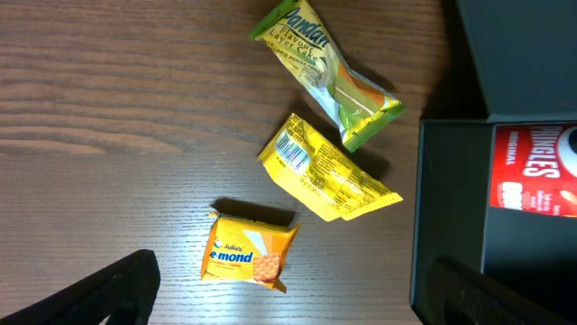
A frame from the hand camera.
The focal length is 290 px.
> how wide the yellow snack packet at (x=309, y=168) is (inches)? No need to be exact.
2 inches
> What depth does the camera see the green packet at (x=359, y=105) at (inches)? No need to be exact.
8 inches
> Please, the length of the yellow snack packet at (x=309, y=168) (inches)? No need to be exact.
4 inches
